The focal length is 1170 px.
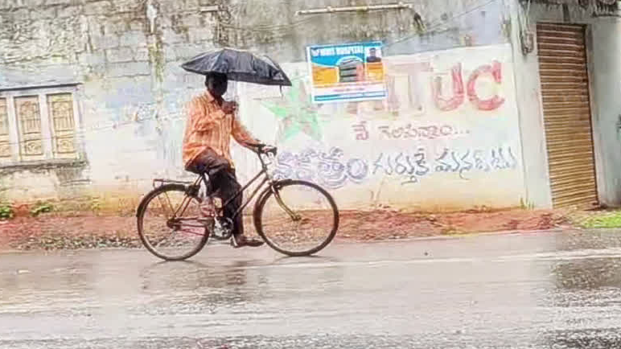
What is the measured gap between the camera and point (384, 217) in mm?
14648

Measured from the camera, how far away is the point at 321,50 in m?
15.3

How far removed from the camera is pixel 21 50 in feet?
53.7

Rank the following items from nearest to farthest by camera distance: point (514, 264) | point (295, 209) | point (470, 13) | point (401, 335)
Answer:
point (401, 335)
point (514, 264)
point (295, 209)
point (470, 13)

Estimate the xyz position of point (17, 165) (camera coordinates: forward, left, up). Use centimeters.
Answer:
(1651, 414, 13)

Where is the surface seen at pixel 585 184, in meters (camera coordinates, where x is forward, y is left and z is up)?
(17.54, -4.14, -0.15)

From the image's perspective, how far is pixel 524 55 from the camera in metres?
15.1

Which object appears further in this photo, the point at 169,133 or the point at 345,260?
the point at 169,133

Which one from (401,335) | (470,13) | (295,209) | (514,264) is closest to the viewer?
(401,335)

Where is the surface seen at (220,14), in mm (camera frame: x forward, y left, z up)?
(15650, 1202, 2140)

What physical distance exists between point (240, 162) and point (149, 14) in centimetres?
236

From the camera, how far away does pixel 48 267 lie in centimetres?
1179

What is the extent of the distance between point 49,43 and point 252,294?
351 inches

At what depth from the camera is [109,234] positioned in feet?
47.2

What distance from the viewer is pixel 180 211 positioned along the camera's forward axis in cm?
1130

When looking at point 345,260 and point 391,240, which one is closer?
point 345,260

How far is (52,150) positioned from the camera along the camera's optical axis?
53.9ft

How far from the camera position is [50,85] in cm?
1634

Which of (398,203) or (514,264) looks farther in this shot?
(398,203)

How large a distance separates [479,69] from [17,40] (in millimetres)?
6469

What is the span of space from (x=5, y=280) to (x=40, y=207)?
591cm

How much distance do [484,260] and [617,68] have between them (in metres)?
10.2

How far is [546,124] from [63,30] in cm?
682
